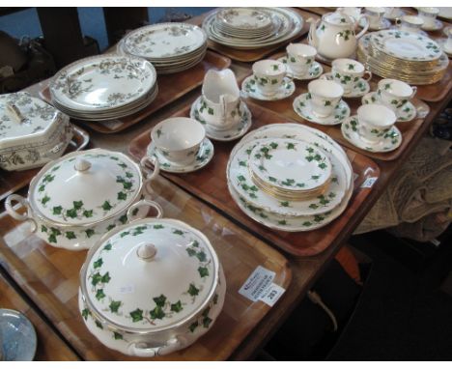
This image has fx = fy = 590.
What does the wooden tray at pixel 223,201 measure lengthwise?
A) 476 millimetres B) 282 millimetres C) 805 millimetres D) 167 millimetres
A
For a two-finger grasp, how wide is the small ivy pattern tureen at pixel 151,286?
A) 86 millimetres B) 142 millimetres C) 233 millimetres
C
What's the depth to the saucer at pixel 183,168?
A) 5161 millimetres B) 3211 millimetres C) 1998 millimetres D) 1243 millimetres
D
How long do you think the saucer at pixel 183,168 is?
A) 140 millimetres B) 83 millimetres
A
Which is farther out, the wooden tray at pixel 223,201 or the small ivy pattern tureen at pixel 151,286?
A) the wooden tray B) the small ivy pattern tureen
A
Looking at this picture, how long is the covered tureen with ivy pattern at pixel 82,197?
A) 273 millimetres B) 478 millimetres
A
